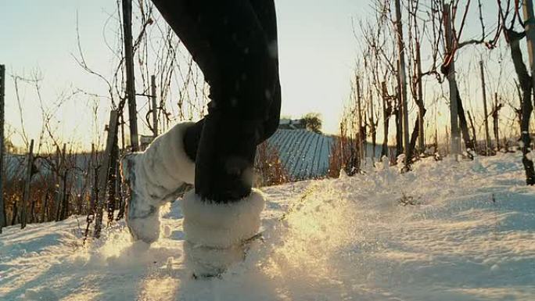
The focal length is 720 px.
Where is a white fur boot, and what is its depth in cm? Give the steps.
Pixel: (156, 180)
Opposite edges: (134, 238), (177, 123)
Size in pixels = √((177 - 134)² + (238 - 123)²) = 123 px
True size ≈ 31.0 cm
Depth = focal length × true size / size in pixels = 720 × 31.0 / 123 = 181.5 cm
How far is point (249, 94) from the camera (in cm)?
151.6
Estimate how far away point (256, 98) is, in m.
1.52
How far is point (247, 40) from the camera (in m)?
1.52
